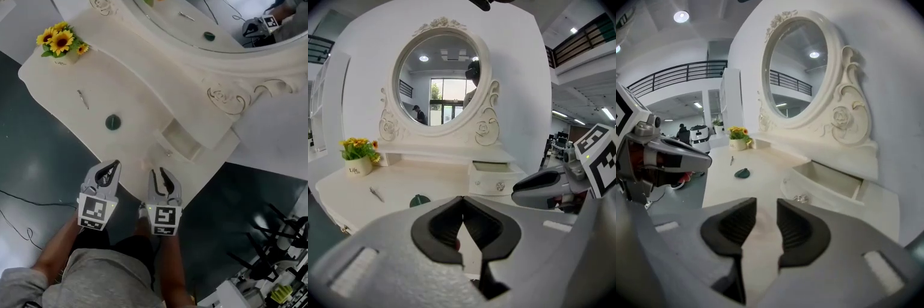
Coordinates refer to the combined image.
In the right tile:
camera distance: the compact @ x=742, y=174 less than the spot at x=692, y=198?
Yes
Please report the distance between the lens and the spot at x=769, y=108. No need to be exact.
53 centimeters
Q: distance between the compact @ x=742, y=174 and the spot at x=719, y=86? No need to be exact.
370 centimeters
At what distance from the camera does the spot at x=804, y=158 appear? No need to be exact.
39 centimeters
In terms of distance from the camera, does the spot at x=719, y=86 exceed the spot at x=812, y=171?
Yes
